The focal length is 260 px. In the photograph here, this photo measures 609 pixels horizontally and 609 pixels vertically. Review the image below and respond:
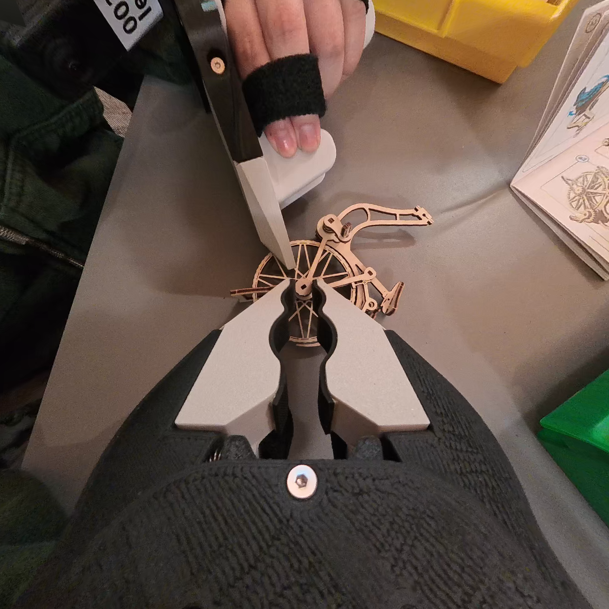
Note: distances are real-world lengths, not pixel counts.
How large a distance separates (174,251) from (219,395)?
6.01 inches

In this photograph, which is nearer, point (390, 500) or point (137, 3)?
point (390, 500)

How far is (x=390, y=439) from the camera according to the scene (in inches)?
2.41

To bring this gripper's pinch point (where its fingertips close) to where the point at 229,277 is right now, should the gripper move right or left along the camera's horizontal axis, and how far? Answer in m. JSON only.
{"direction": "left", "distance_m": 0.053}

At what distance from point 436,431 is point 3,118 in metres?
0.247

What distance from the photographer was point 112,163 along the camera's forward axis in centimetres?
22.0

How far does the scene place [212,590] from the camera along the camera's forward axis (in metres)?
0.038

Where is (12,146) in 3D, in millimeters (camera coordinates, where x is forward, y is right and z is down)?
(157, -179, -97)

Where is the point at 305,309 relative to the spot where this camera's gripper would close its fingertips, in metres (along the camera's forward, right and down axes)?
(0.012, 0.001, 0.017)

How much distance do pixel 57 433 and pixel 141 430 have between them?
16.3 centimetres

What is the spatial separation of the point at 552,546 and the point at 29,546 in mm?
289

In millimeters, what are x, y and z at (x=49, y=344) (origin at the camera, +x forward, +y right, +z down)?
(233, -233, 36)

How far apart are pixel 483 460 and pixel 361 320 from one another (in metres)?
0.055

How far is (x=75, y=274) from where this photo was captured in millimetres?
211

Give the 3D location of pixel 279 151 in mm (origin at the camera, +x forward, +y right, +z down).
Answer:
(138, -14, -83)

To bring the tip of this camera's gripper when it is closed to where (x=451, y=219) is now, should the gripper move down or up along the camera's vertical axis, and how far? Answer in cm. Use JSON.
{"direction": "up", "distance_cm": 4.8}

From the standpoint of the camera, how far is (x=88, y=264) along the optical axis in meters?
0.190

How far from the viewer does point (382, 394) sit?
0.072 m

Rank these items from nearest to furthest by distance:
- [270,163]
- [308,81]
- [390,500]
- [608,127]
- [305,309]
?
[390,500] → [308,81] → [270,163] → [305,309] → [608,127]

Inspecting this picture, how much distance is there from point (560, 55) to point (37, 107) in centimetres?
39.6

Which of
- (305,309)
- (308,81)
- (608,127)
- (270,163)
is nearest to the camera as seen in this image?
(308,81)

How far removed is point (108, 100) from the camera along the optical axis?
9.47 inches

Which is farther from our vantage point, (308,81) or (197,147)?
(197,147)

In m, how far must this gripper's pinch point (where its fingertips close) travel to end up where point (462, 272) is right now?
0.112

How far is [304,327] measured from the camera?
16.9 centimetres

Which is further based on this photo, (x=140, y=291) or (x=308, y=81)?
(x=140, y=291)

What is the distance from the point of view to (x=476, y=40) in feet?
0.592
